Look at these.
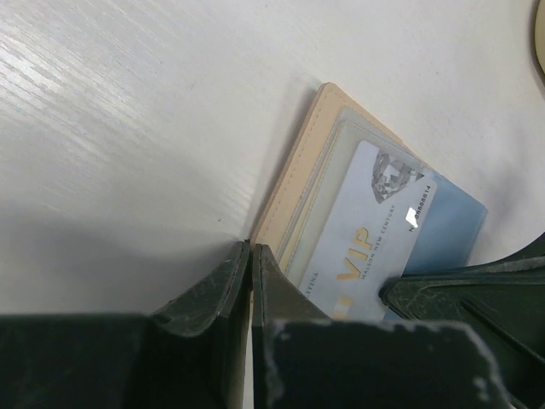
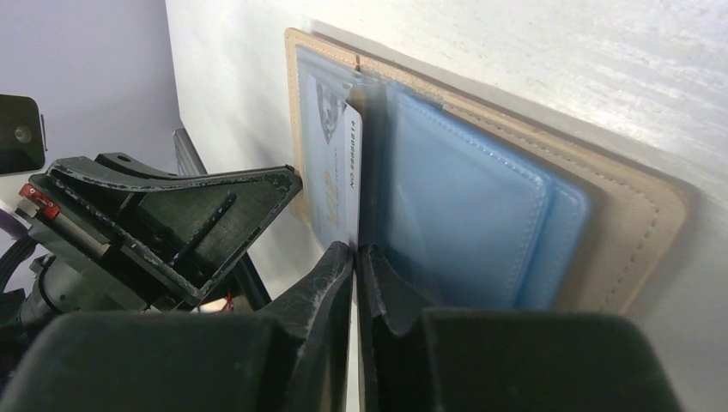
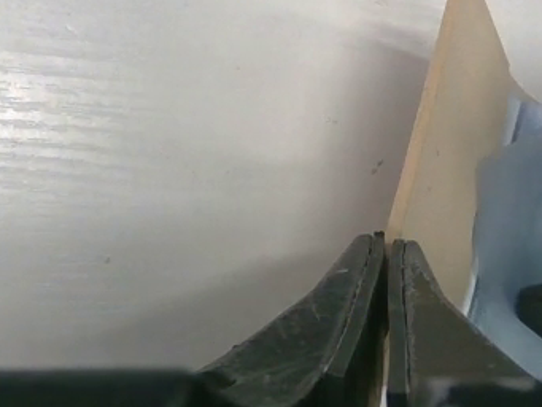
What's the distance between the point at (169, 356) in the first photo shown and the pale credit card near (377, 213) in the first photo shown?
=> They're about 151mm apart.
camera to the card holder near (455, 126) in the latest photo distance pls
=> The depth is 172mm.
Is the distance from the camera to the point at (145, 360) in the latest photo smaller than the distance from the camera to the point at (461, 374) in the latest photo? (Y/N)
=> N.
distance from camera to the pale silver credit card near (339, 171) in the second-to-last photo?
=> Maybe 151mm.
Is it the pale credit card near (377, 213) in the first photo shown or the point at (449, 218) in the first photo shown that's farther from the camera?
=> I think the point at (449, 218) in the first photo shown.
